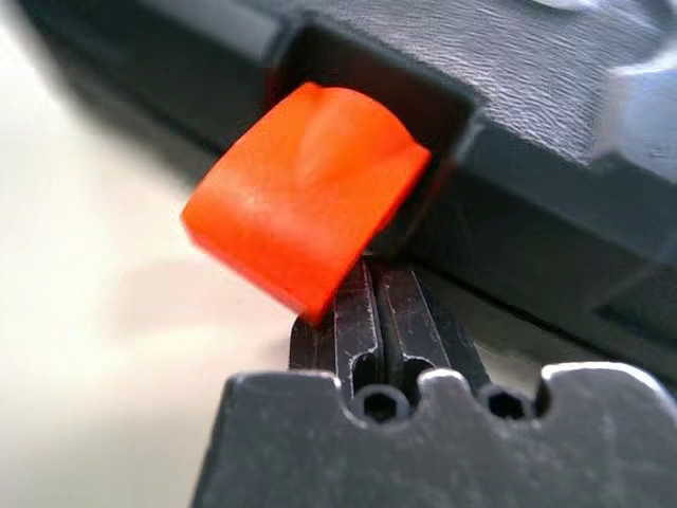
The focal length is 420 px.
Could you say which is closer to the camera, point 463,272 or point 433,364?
point 433,364

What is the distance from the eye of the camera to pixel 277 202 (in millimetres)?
69

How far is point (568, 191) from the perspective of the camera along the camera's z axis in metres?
0.072

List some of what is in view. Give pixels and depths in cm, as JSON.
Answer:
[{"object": "latch", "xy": [307, 212], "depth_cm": 6.9}]

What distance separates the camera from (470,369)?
0.203 feet

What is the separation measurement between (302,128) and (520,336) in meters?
0.067

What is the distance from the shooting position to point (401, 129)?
7.8 cm

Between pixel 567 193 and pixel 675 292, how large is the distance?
0.083ft

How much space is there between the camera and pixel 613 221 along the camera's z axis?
0.230 ft

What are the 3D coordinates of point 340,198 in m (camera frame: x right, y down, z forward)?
(0.001, -0.009, 0.070)

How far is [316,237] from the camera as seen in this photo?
0.222 feet

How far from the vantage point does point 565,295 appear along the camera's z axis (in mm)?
82

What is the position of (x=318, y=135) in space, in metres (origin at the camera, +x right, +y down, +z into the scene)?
(-0.002, -0.020, 0.073)

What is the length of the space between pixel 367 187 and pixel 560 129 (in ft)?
0.130

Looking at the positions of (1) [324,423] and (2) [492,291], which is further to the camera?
(2) [492,291]

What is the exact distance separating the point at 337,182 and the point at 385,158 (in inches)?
0.42

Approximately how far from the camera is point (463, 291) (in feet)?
0.301
